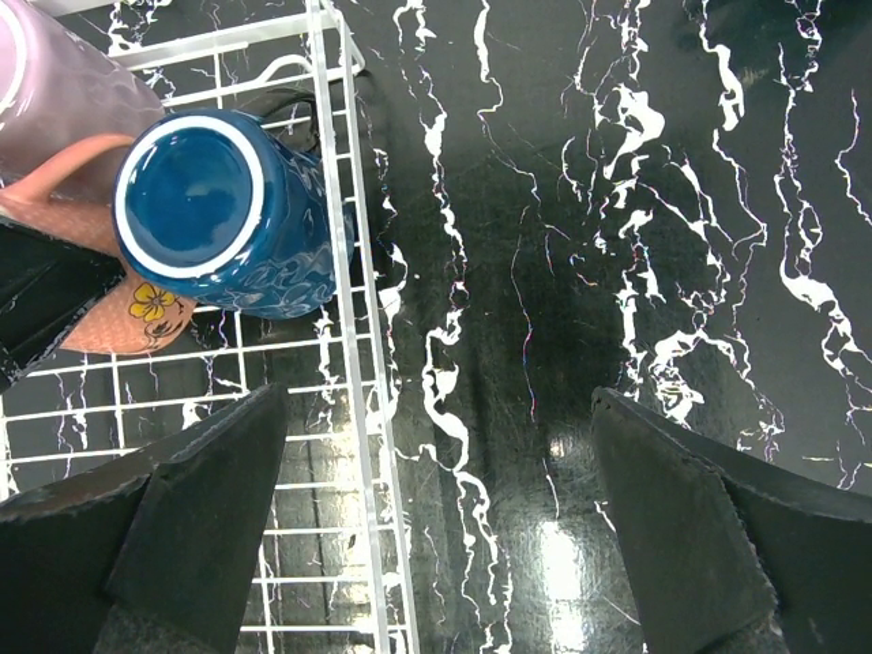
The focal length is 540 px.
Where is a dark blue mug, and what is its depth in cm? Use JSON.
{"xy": [220, 210], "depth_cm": 22.2}
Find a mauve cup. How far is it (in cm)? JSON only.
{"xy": [64, 94], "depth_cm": 25.7}
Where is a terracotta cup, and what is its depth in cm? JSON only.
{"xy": [138, 319], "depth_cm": 29.1}
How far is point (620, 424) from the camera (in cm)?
12.5
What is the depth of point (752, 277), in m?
0.306
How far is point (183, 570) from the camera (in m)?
0.092
